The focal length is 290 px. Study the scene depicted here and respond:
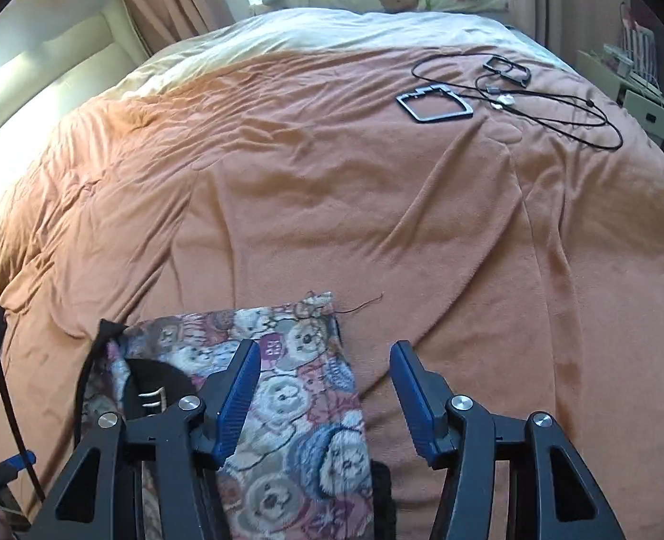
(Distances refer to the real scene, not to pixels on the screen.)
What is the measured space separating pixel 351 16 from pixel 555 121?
2.810ft

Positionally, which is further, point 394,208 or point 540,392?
point 394,208

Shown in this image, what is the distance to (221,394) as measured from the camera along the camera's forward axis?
0.265 feet

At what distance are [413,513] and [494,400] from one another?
0.093m

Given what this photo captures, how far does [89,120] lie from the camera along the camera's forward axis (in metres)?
0.563

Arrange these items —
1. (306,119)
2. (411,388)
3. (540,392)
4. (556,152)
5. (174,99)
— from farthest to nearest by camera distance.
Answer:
(174,99) > (306,119) > (556,152) > (540,392) > (411,388)

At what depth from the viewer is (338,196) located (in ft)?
0.989

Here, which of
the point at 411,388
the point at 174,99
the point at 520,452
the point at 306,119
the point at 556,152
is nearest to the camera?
the point at 520,452

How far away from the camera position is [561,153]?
0.268 meters

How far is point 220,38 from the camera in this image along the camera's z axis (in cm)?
73.5

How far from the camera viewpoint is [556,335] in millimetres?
187

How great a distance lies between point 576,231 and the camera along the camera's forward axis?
228mm

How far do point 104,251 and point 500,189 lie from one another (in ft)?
1.666

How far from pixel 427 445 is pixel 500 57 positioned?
702 millimetres

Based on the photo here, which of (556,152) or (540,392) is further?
(556,152)

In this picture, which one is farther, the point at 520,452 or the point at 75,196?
the point at 75,196

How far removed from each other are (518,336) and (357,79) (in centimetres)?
46.6

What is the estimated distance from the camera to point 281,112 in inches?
16.56

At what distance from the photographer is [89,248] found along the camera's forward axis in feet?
1.199

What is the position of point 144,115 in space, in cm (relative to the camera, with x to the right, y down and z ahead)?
(-46.5, -39.1, 58.3)

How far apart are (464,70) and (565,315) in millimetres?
465

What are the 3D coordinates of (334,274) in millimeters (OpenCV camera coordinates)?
(2, 4, 256)

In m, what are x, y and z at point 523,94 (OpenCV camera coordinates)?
(0.310, -0.285, 0.358)
